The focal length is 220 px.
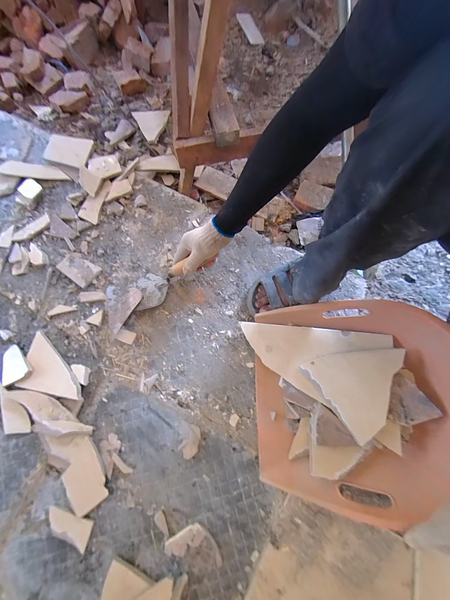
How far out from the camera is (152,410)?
0.533m

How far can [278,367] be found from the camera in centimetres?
50.0

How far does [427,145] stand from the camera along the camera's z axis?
168mm

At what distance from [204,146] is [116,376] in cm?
63.3

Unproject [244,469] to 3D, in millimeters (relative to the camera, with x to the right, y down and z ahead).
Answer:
(43, 379, 497)

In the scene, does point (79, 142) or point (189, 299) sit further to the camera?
point (79, 142)

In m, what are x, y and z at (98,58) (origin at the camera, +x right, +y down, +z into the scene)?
(-0.520, -0.990, 0.908)

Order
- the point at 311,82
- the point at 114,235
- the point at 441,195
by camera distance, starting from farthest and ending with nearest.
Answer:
the point at 114,235 > the point at 311,82 > the point at 441,195

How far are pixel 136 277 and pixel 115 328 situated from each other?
15.1cm

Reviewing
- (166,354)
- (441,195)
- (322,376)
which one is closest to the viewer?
(441,195)

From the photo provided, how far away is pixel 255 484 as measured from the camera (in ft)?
1.602

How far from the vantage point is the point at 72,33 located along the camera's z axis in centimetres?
87.0

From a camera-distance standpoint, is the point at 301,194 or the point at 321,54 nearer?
the point at 301,194

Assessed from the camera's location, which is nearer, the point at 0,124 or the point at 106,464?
the point at 106,464

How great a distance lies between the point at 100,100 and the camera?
2.814 feet

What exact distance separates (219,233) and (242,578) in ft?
2.320

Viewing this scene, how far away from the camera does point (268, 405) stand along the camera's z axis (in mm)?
516

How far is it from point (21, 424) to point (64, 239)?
0.482 m

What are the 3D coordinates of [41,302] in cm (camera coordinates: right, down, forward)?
(-49.7, 0.6, 59.9)

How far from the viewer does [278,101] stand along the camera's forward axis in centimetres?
93.4

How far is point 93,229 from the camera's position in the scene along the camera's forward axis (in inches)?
25.33

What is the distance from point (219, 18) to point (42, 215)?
66.3 centimetres

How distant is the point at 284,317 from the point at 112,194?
609mm
